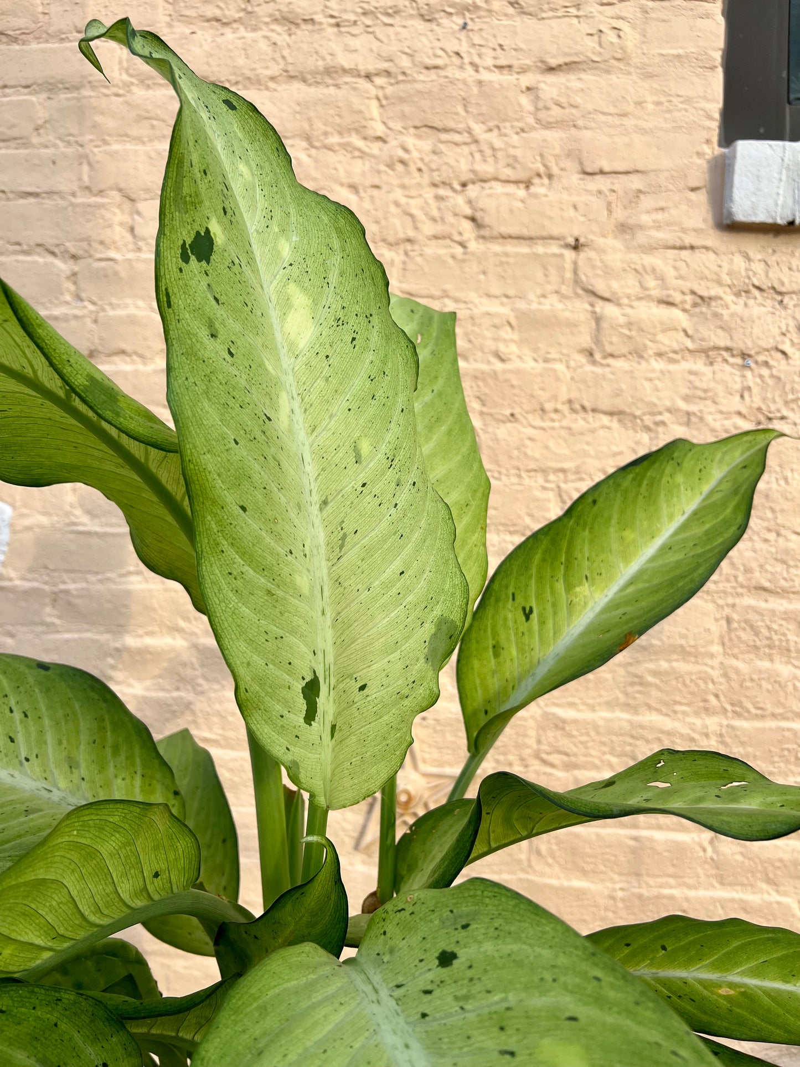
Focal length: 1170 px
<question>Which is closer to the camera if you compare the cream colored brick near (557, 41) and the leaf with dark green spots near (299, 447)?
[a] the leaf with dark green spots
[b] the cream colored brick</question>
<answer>[a]</answer>
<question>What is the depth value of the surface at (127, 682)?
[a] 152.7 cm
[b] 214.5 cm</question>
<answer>[a]</answer>
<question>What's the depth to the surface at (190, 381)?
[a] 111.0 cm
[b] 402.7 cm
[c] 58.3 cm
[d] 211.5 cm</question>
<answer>[c]</answer>
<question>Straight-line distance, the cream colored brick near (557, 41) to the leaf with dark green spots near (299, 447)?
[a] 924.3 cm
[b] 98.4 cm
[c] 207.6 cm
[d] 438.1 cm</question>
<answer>[b]</answer>
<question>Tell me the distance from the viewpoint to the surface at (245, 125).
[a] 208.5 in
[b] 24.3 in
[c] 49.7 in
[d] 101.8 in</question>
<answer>[b]</answer>
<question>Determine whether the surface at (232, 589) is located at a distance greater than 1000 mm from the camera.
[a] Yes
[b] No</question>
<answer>[b]</answer>
